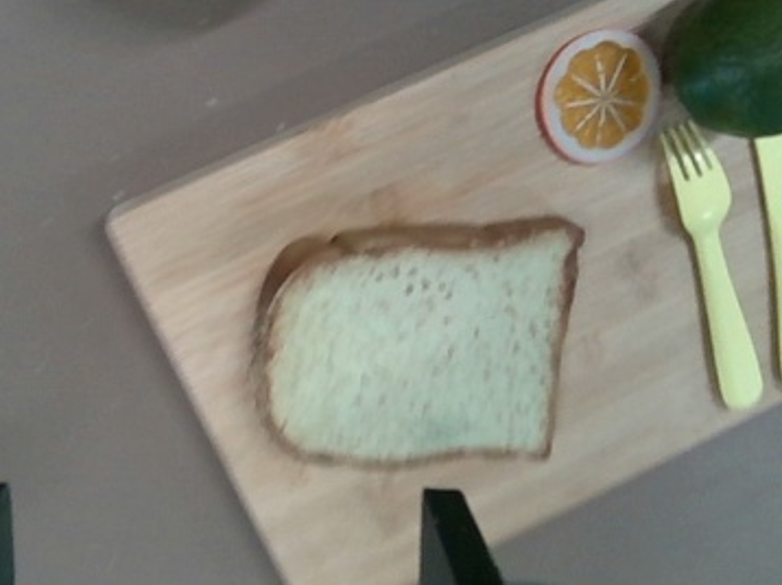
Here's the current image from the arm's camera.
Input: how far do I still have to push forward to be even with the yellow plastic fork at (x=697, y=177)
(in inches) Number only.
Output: 8.7
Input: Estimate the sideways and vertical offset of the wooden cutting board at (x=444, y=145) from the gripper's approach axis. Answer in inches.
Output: 3.3 to the right, then 2.6 up
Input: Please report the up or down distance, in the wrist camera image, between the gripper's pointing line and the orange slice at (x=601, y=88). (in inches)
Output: 3.5 up
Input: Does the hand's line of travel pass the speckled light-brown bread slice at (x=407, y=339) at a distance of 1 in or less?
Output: no
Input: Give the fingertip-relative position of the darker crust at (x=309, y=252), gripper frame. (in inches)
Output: 1.0 to the right, then 0.8 up, then 7.8 forward
